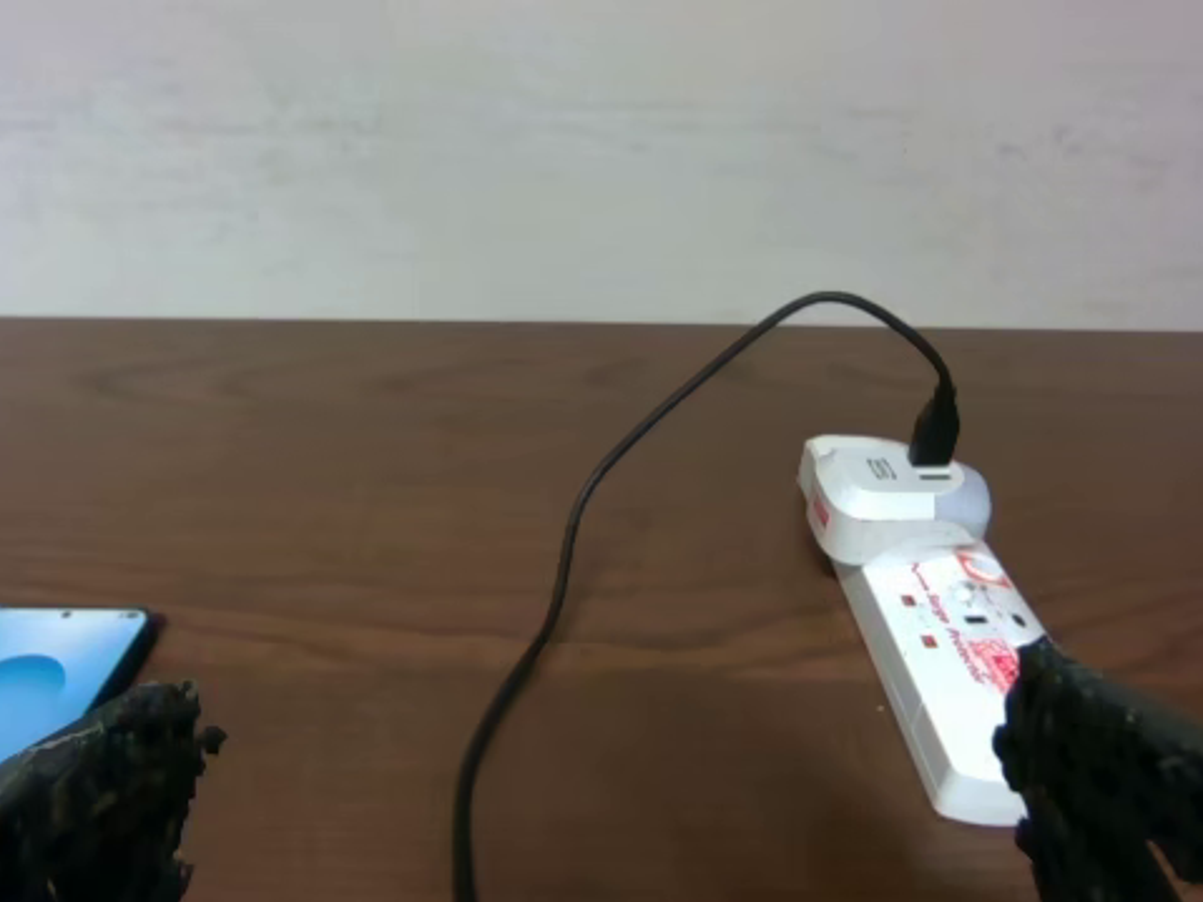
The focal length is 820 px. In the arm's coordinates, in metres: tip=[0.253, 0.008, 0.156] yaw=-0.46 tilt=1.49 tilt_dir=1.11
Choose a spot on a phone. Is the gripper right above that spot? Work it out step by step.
Phone: at (36, 664)
Where the gripper would land: below the picture
Gap right in the picture: about -0.205 m
Gap up in the picture: about 0.164 m
Picture right, in the arm's axes = (cos(yaw), sin(yaw)) = (cos(-0.46), sin(-0.46)) = (0.896, -0.444)
Picture up, in the arm's axes = (-sin(yaw), cos(yaw)) = (0.444, 0.896)
Move = gap right * picture right + gap up * picture up = -0.205 * (0.896, -0.444) + 0.164 * (0.444, 0.896) = (-0.111, 0.238) m
Goal = tip + move = (0.253, 0.008) + (-0.111, 0.238) = (0.142, 0.246) m
Length of the move = sqrt((-0.111)^2 + 0.238^2) = 0.263 m
Lined up (within 0.02 m)? 0.263 >= 0.02, so no
